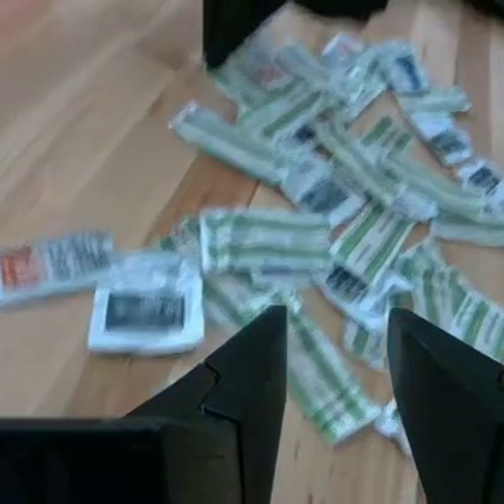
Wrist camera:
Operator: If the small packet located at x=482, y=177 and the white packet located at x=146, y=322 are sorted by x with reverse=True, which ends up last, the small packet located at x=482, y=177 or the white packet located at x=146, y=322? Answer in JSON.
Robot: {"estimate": "the white packet"}
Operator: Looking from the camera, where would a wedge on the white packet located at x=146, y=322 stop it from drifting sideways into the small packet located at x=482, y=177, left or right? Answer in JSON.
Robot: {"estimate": "right"}
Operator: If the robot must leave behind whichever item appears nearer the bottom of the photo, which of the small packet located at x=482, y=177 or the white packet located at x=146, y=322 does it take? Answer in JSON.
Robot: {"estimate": "the small packet"}
